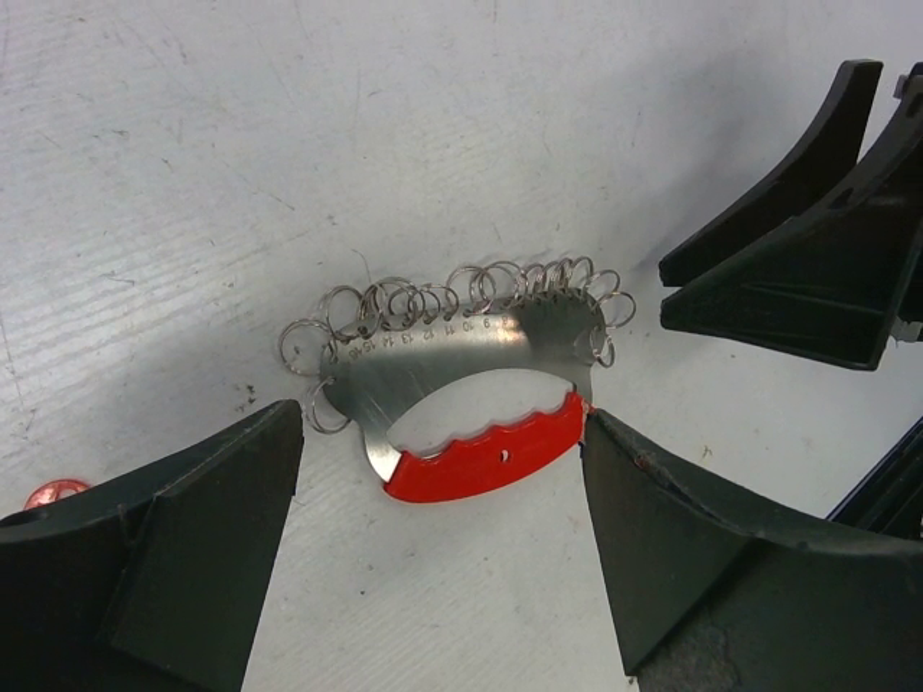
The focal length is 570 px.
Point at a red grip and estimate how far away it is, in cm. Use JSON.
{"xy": [488, 462], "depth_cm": 27.0}
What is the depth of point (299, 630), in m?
0.235
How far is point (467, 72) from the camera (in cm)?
26.5
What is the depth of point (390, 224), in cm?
25.0
